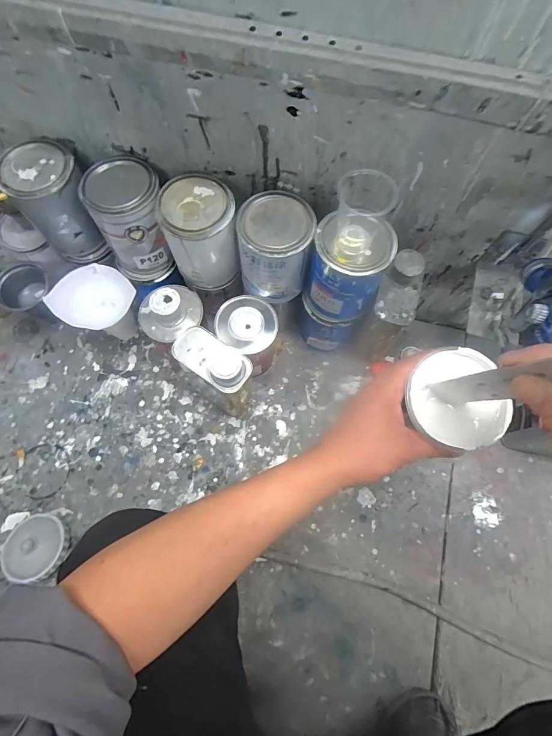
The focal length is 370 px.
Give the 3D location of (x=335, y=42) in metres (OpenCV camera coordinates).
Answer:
(0.054, -0.297, 0.340)

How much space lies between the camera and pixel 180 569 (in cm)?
25.6

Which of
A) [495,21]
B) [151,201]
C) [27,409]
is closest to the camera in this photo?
[495,21]

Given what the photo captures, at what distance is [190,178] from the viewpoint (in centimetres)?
52.1

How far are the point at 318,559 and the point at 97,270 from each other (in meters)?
0.608

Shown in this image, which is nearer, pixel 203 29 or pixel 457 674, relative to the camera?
pixel 203 29

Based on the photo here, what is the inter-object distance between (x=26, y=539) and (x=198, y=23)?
708 mm

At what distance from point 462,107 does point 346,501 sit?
0.558 m

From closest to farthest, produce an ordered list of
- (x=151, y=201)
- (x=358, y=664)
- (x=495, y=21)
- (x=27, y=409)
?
(x=495, y=21)
(x=151, y=201)
(x=358, y=664)
(x=27, y=409)

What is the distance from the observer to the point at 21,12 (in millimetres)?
361

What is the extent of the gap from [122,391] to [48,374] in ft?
0.482

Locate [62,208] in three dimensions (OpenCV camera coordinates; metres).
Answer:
(-0.312, -0.234, 0.546)

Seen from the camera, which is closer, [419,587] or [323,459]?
[323,459]

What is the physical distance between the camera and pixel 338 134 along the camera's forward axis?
437 mm

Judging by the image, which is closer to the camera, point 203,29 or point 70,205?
point 203,29

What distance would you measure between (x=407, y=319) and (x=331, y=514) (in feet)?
1.139

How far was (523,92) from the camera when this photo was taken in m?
0.326

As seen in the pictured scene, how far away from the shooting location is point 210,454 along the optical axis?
2.173 feet

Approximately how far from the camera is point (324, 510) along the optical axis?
643 mm

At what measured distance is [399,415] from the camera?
0.326m

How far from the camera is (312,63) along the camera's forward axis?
0.344 m

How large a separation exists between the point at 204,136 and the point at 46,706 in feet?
1.837

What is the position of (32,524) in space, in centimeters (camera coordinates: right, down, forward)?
(-38.9, 25.1, 59.7)
